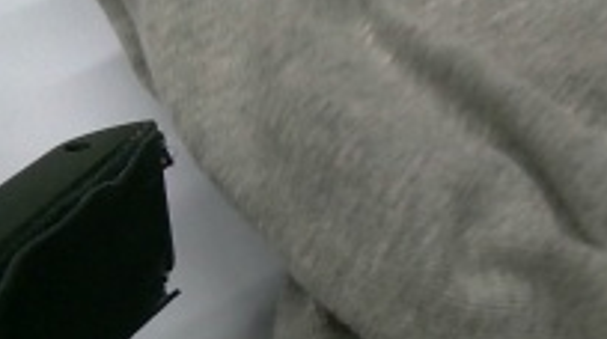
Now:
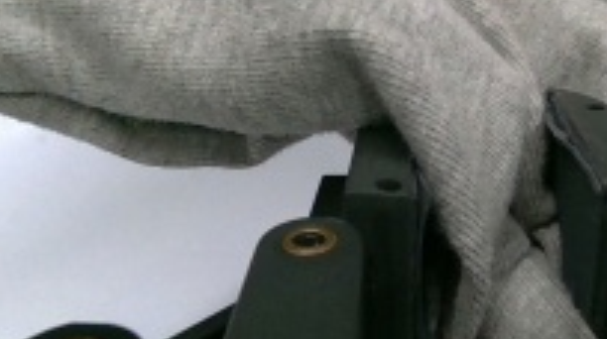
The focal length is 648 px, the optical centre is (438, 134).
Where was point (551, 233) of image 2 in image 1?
moved
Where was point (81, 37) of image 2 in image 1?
moved
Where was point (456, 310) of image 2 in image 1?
moved
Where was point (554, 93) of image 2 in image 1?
moved
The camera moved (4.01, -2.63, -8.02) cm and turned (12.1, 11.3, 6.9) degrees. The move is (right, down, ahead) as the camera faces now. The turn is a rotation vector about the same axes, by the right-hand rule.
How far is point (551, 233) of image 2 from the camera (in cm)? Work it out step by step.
Same point in image 1: it moved, so can't triangulate
Depth ≈ 10.0 cm
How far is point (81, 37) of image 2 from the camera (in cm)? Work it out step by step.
Same point in image 1: it moved, so can't triangulate
Depth ≈ 9.3 cm
